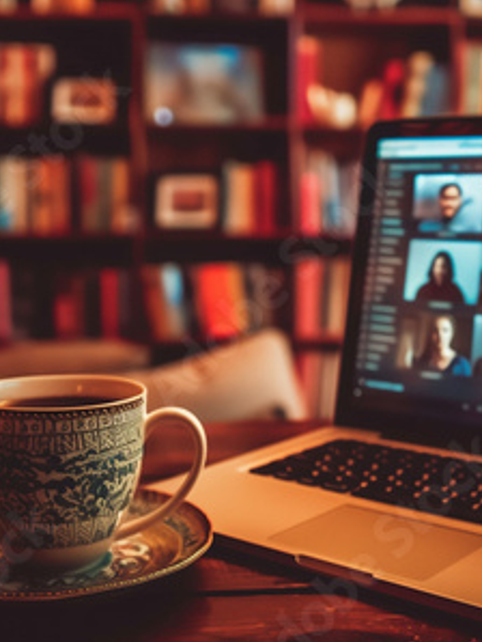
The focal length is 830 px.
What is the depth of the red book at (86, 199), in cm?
283.6
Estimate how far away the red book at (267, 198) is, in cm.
292.8
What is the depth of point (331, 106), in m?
2.93
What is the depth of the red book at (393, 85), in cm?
298.0
